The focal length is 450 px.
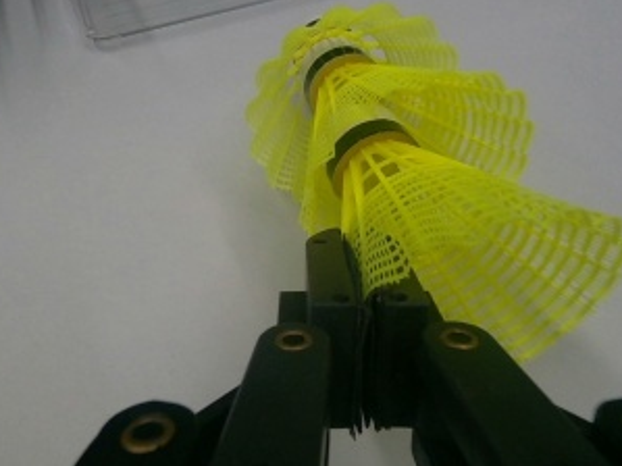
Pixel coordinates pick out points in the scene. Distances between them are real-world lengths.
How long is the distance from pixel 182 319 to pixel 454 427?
0.094m

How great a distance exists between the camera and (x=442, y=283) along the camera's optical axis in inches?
5.08

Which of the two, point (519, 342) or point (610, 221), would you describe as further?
point (610, 221)

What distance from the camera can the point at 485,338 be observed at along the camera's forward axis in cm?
7.2

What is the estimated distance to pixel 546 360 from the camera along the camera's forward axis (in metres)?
0.120

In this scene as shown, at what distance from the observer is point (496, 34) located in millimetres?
216

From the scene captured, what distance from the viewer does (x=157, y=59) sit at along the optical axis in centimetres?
20.2

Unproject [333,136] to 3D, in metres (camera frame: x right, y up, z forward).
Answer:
(0.006, 0.023, 0.110)

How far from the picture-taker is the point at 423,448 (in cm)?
7.3

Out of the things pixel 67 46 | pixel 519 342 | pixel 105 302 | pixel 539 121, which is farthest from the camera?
pixel 67 46

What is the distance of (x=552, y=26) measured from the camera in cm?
22.1

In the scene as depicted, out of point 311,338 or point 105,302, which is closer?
point 311,338

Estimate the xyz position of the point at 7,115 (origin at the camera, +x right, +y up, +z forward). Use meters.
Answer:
(-0.122, 0.047, 0.181)

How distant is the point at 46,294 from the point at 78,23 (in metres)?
0.146

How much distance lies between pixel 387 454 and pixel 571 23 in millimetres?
221

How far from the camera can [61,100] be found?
0.610ft

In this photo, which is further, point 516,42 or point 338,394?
point 516,42

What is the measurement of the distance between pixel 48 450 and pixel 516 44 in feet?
0.784

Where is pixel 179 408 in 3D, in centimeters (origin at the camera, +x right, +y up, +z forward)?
(-1.7, -2.3, 5.9)

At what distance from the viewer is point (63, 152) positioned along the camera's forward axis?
0.170 metres

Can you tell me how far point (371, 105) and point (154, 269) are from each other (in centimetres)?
8.3

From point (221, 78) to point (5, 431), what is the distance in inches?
5.84

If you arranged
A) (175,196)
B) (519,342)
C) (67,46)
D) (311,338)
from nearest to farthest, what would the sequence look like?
(311,338) → (519,342) → (175,196) → (67,46)
